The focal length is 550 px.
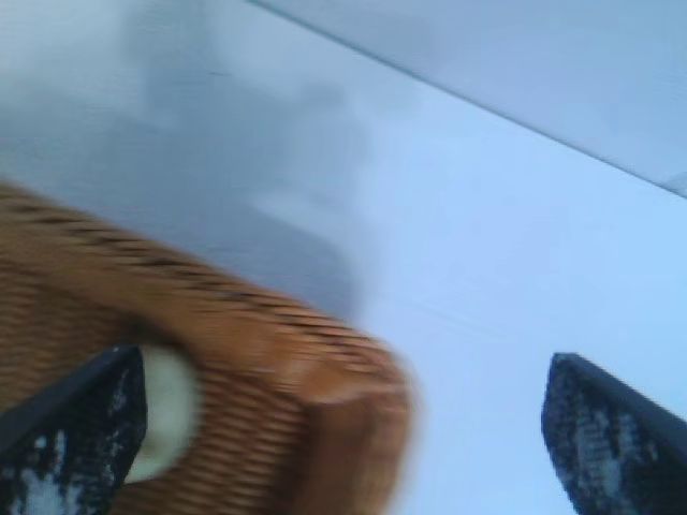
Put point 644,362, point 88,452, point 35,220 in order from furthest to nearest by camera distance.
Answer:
point 644,362 > point 35,220 > point 88,452

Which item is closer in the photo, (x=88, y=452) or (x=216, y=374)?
(x=88, y=452)

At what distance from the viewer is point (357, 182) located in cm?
31.1

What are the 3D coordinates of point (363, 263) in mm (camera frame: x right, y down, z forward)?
(9, 10, 302)

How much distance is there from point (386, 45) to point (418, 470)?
23.8cm

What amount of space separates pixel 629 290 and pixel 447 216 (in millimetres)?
104

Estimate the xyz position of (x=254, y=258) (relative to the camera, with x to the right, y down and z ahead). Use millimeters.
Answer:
(-51, 7, 304)

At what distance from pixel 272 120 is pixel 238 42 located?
53 mm

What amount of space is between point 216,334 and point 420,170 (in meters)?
0.142

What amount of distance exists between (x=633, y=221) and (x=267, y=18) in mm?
240

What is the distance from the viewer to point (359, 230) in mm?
306

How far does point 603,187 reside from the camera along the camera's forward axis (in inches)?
12.14

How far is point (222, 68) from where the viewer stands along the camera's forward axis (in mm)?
324

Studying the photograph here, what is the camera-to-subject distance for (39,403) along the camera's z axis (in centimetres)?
9.0

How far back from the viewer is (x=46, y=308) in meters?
0.287

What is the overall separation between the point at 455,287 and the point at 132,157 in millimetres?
193

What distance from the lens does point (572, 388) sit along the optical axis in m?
0.109

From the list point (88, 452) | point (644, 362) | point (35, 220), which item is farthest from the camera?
point (644, 362)

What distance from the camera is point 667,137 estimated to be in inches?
11.65

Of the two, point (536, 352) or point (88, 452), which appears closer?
point (88, 452)

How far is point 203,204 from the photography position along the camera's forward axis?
0.307 metres

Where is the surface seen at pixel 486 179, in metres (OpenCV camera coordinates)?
(0.078, -0.037, 0.308)
